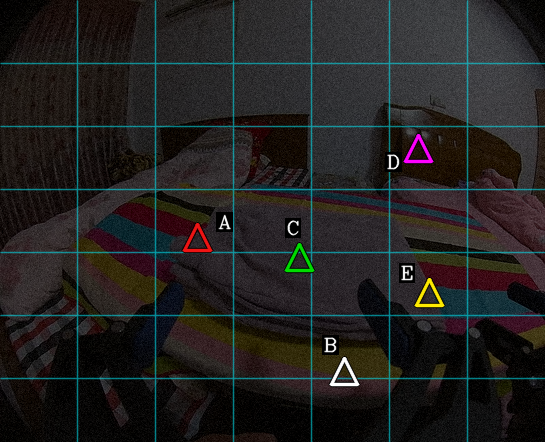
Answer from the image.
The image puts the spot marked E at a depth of 0.184 meters.
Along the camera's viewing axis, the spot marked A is 0.277 meters out.
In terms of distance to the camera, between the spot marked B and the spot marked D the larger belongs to the spot marked D.
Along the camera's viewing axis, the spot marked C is 0.248 meters out.
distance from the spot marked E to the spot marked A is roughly 0.305 meters
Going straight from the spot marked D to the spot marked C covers 1.602 meters.
